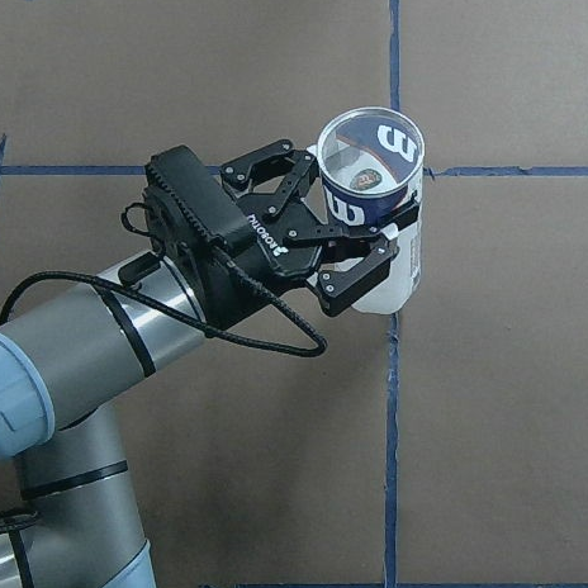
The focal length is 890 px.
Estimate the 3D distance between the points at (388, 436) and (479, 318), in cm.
14.2
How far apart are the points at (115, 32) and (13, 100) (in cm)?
12.9
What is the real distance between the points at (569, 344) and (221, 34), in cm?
49.0
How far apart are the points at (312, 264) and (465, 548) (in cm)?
30.7
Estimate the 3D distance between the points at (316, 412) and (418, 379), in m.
0.099
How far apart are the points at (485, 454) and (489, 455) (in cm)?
0.4
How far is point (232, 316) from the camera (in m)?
0.605
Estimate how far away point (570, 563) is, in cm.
76.4
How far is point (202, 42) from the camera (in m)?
0.947
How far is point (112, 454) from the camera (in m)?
0.644
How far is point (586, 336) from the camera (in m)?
0.837
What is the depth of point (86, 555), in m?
0.613
